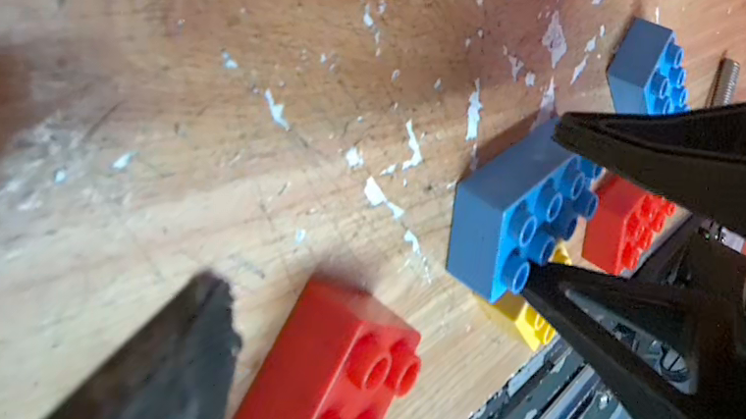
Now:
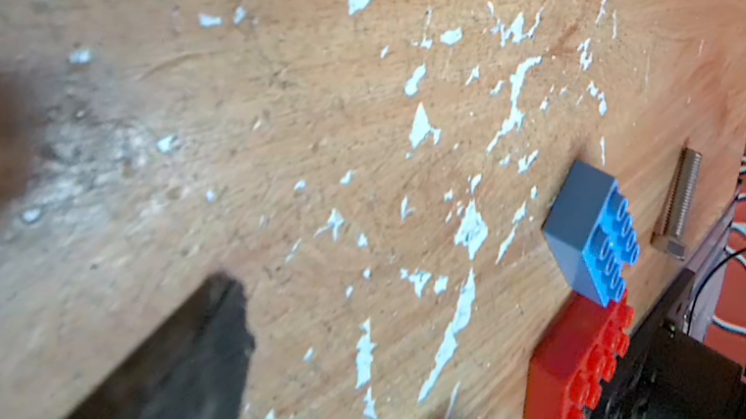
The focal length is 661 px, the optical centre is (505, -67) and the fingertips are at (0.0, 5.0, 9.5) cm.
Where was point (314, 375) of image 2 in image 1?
[439, 105]
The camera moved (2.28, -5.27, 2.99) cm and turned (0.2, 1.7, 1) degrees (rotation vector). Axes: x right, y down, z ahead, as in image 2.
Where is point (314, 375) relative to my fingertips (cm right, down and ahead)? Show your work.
In image 1: (439, 105)
Lens distortion: small
With the camera's turn undone = (439, 105) rotated by (-0.2, -1.7, -1) degrees = (422, 109)
Shift in y = 109 - 375 = -266 px
Pixels from centre = 109 - (-67) = 176 px
Depth = (focal length * move down - pixels from centre * move ahead) / shift = (661 * (-5.27) - 176 * 2.99) / (-266) = (-3483.47 - 526.24) / (-266) = -4009.71 / (-266) = 15.1 cm
Right of the camera: about -4.4 cm
Down from the camera: about 9.5 cm
From the fingertips = (right, down, depth) - fingertips = (-4.4, 9.5, 15.1) - (0.0, 5.0, 9.5) = (-4.4, 4.5, 5.6) cm
Between the fingers? no
